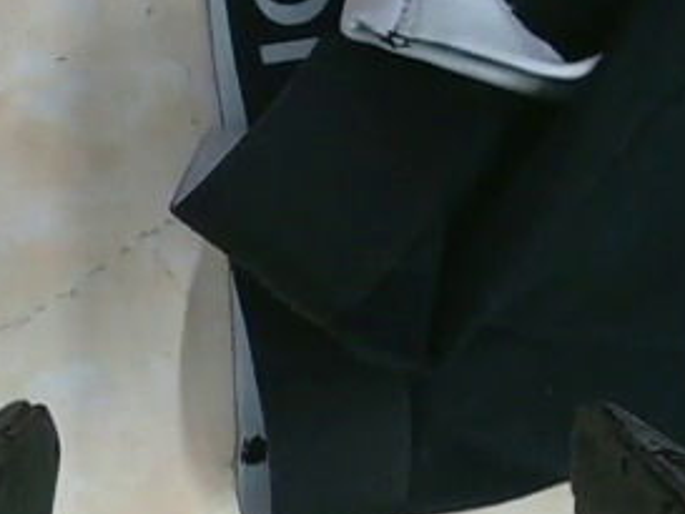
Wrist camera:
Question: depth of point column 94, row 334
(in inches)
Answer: about 8.3 inches

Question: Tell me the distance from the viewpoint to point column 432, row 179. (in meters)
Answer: about 0.177 meters

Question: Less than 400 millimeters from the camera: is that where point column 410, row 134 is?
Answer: yes

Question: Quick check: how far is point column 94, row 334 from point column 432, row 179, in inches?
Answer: about 3.1 inches

